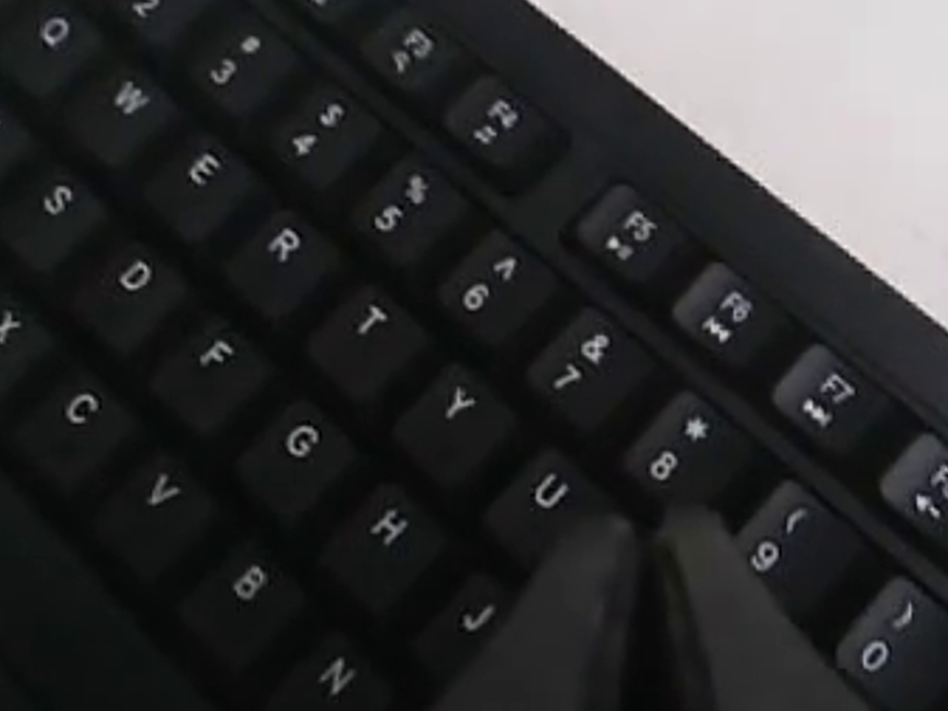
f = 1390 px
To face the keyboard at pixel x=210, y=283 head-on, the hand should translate 0.063 m to the left and 0.001 m up.
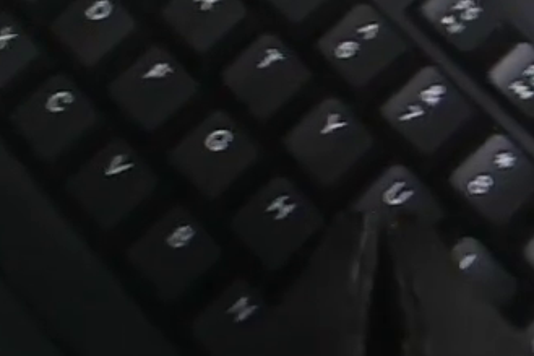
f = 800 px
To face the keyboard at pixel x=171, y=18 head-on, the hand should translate 0.042 m to the left and 0.028 m up.
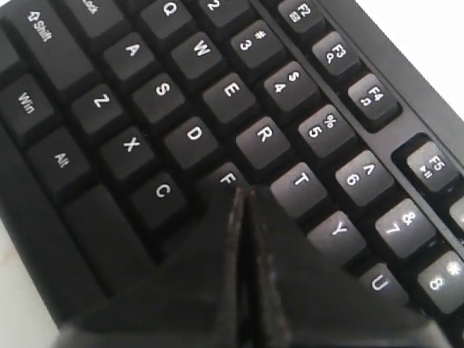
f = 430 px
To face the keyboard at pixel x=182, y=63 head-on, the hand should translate 0.020 m to the left and 0.039 m up.
